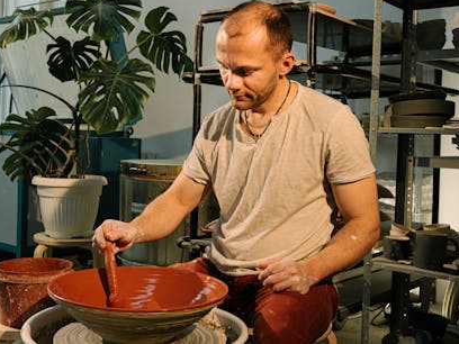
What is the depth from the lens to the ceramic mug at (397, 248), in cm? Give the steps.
Edges: (382, 248), (411, 248)
True size parallel to the image plane ≈ 10.8 cm
Apparent size = 411 - 382 = 29 px
Focal length ≈ 610 px
Distance from the camera = focal length · true size / apparent size = 610 · 10.8 / 29 = 227.2 cm
